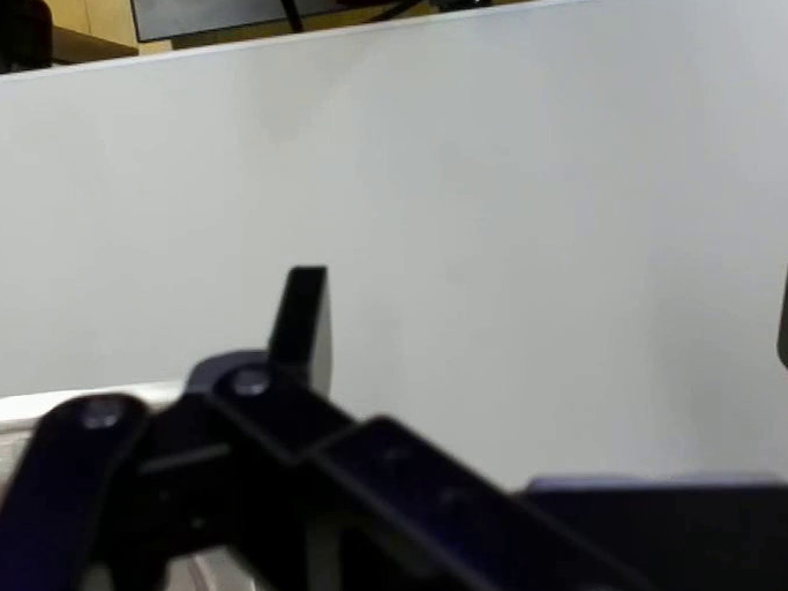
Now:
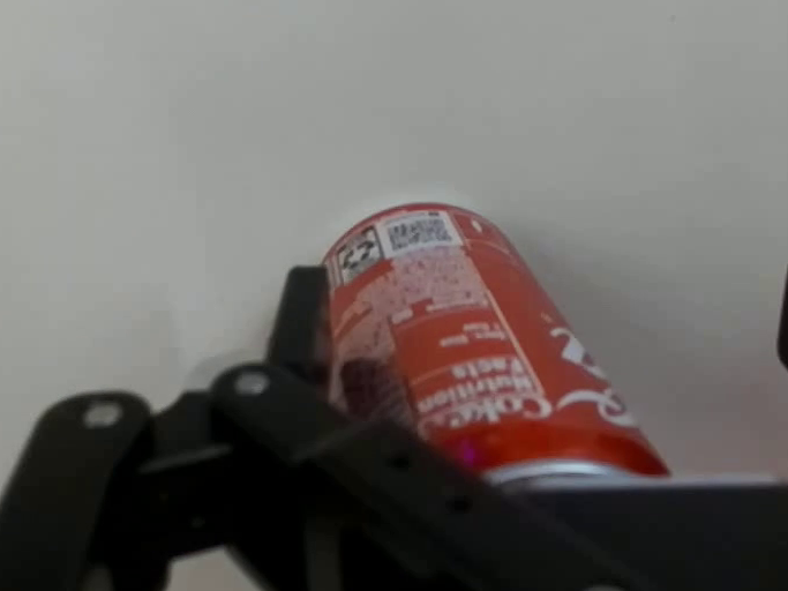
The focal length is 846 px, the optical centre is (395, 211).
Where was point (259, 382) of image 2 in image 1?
on the gripper
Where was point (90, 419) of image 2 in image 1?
on the gripper
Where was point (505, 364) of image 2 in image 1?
out of view
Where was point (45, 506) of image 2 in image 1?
on the gripper
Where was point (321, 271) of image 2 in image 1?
on the gripper
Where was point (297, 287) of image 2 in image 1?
on the gripper
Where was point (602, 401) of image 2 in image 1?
out of view
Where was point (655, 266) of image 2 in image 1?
out of view
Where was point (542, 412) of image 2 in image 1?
out of view
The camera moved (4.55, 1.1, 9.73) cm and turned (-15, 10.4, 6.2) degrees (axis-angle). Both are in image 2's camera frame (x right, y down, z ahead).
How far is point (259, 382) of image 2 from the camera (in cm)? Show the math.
In image 1: it moves with the camera, so can't triangulate
Depth ≈ 11.6 cm
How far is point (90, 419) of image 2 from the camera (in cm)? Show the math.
In image 1: it moves with the camera, so can't triangulate
Depth ≈ 10.6 cm
